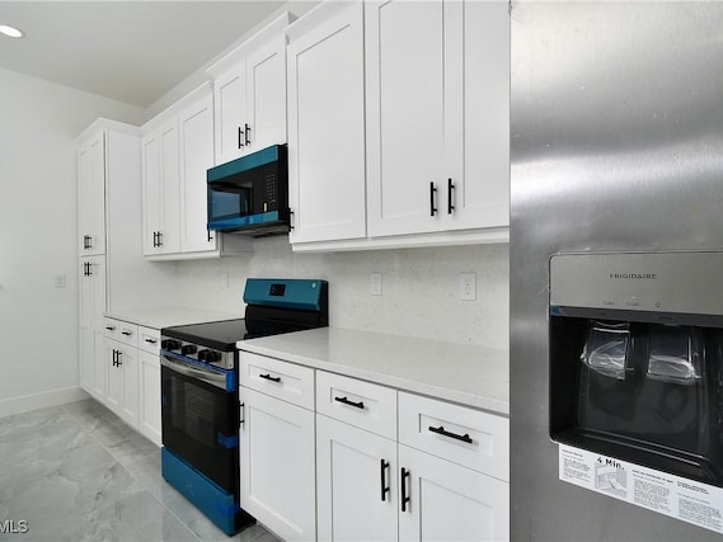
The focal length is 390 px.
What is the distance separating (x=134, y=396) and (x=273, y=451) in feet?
5.41

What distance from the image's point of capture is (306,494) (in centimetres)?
152

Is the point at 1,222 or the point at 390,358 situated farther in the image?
the point at 1,222

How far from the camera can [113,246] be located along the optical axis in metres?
3.18

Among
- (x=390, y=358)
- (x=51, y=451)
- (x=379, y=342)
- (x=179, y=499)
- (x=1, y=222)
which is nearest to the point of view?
(x=390, y=358)

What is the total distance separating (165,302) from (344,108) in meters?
2.68

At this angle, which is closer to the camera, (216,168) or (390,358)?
(390,358)

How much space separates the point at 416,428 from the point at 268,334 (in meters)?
1.05

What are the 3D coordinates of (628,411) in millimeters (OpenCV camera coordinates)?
(485, 257, 736)

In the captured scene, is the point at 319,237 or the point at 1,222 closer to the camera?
the point at 319,237

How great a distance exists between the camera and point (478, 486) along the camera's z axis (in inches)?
42.1

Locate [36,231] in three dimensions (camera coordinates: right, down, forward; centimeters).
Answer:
(-293, -35, 343)

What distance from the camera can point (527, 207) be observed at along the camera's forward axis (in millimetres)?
762

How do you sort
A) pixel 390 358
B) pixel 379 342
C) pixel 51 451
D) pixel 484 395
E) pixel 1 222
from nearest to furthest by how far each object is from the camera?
pixel 484 395 < pixel 390 358 < pixel 379 342 < pixel 51 451 < pixel 1 222

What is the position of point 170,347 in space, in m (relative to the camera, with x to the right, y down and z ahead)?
(-1.06, 0.42, 2.14)

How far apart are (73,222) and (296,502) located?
3.52 metres

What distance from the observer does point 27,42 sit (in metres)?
2.86

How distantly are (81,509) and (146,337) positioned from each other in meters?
0.97

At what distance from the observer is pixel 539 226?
0.75m

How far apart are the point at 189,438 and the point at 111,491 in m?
0.67

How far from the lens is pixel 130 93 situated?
3.73 m

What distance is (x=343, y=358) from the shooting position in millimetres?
1486

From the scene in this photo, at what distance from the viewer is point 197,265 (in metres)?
3.34
